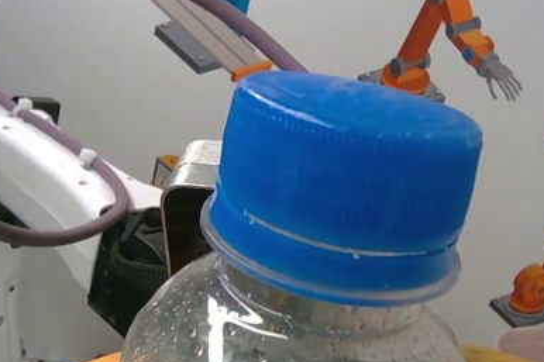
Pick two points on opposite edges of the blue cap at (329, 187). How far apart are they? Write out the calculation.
Real size ≈ 3.3 cm
Opposite edges: (221, 160), (464, 221)
Apparent size = √((464 − 221)² + (221 − 160)²) = 251 px
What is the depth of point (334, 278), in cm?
6.6
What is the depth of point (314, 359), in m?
0.067
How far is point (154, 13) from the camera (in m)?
0.672
